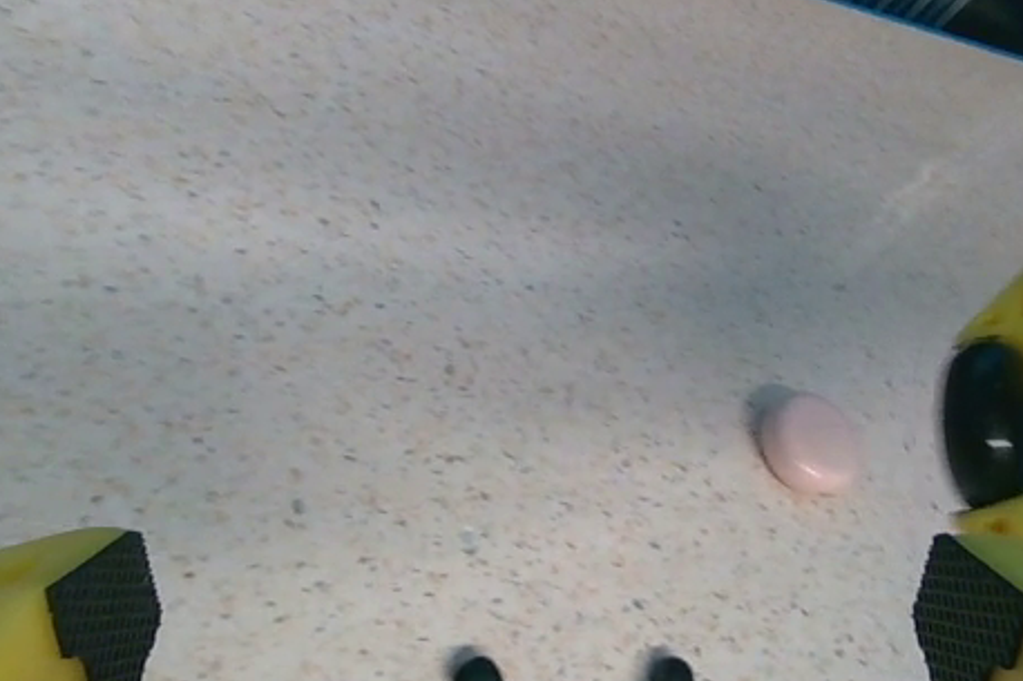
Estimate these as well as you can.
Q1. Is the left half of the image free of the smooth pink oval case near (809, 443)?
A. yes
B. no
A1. A

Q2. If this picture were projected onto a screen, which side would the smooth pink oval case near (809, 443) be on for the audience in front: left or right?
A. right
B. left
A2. A

